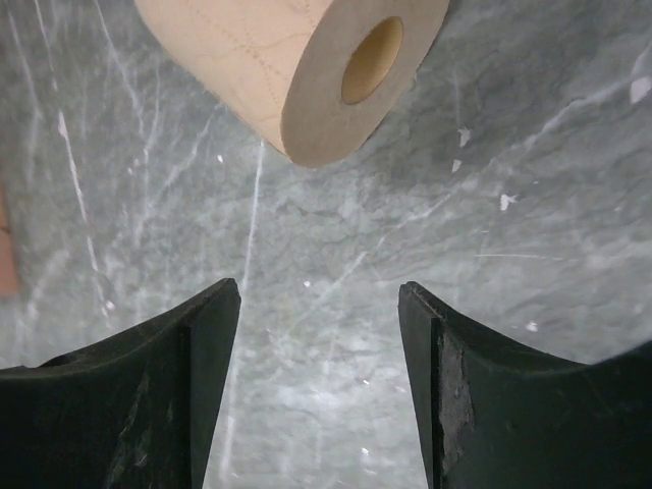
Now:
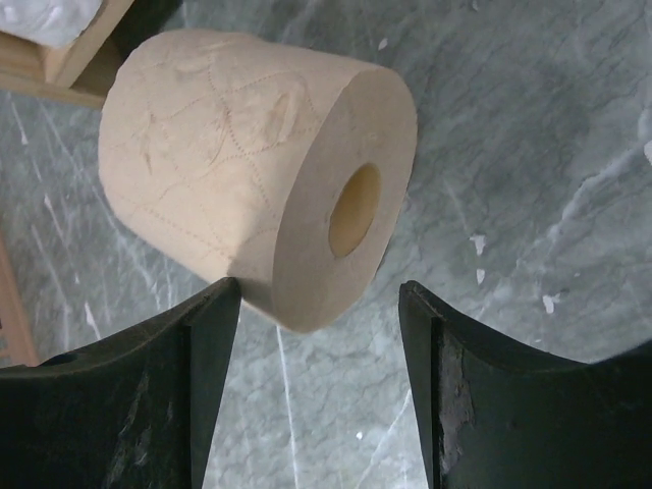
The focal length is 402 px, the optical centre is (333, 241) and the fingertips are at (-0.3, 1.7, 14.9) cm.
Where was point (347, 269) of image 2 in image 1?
[347, 120]
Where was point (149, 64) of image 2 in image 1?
out of view
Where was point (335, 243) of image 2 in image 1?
[345, 89]
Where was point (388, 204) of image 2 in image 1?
[398, 75]
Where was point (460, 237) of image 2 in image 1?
[450, 127]
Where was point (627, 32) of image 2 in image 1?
out of view
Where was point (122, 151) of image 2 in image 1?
out of view
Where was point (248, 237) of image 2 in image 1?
[280, 38]
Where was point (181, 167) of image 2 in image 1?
out of view
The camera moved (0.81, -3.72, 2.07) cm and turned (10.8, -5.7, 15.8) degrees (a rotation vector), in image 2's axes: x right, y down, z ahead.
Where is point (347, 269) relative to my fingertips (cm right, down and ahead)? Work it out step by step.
In image 1: (347, 120)
Lens distortion: small
Without the rotation = (347, 120) rotated by (-10.8, 5.7, -15.8) degrees = (363, 193)
Shift in y = 193 - 269 = -76 px
Pixels from centre = 193 - 241 = -48 px
Depth = (focal length * move down - pixels from centre * move ahead) / shift = (402 * (-3.72) - (-48) * 2.07) / (-76) = (-1495.44 - (-99.36)) / (-76) = -1396.08 / (-76) = 18.4 cm
Right of the camera = (x - centre x) * depth / focal length = (347 - 333) * 18.4 / 402 = 0.6 cm
Down from the camera = (y - centre y) * depth / focal length = (269 - 241) * 18.4 / 402 = 1.3 cm
From the fingertips = (right, down, depth) - fingertips = (0.6, 1.3, 18.4) - (-0.3, 1.7, 14.9) = (0.9, -0.4, 3.5) cm
Is that point where the fingertips would close? no
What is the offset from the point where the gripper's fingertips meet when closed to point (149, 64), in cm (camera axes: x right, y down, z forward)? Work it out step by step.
In image 1: out of view, so can't triangulate
Estimated depth: about 15.8 cm
Right of the camera = (x - centre x) * depth / focal length = (149 - 333) * 15.8 / 402 = -7.2 cm
Down from the camera = (y - centre y) * depth / focal length = (64 - 241) * 15.8 / 402 = -7.0 cm
From the fingertips = (right, down, depth) - fingertips = (-7.2, -7.0, 15.8) - (-0.3, 1.7, 14.9) = (-6.9, -8.7, 0.9) cm
Is that point where the fingertips would close? no
